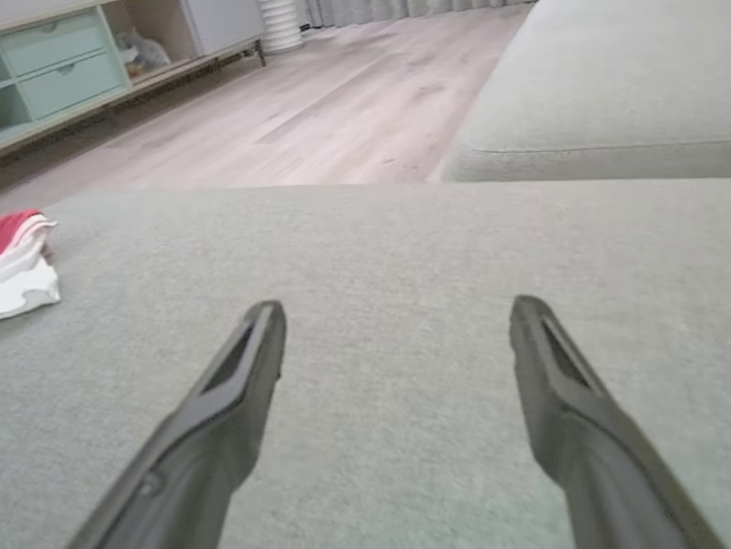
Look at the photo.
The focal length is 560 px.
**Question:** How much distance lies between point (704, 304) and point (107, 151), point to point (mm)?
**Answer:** 2273mm

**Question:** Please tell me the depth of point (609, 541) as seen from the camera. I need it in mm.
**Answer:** 66mm

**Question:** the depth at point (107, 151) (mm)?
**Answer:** 2148mm

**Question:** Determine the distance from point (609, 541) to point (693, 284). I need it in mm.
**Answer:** 212mm

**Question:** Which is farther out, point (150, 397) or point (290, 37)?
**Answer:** point (290, 37)

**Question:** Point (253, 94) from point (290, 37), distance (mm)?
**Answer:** 983mm

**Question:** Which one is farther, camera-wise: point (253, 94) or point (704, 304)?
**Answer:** point (253, 94)

